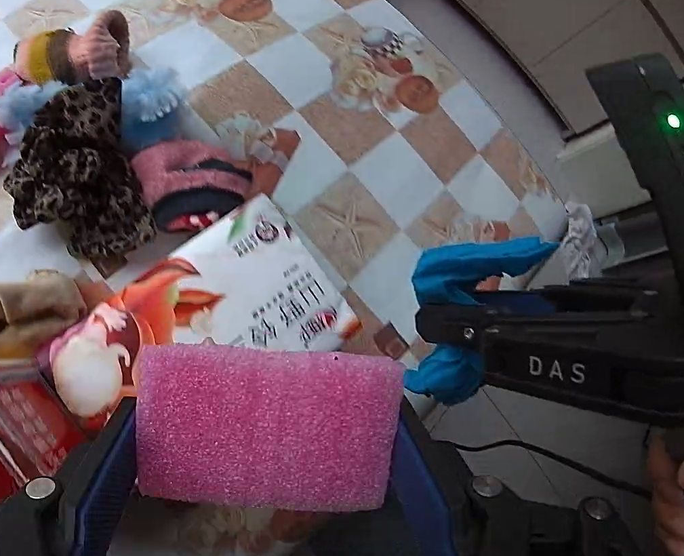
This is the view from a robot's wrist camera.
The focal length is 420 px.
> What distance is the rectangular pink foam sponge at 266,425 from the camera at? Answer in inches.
It's roughly 3.8 in from the lens.
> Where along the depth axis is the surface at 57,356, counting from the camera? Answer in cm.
The camera is 16.4 cm from the surface at 57,356.
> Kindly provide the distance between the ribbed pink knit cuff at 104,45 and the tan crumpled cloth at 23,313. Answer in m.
Estimated: 0.181 m.
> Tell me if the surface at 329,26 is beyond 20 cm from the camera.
yes
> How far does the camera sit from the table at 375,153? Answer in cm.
Looks like 33.4 cm.
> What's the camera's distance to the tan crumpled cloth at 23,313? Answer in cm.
16.1 cm.
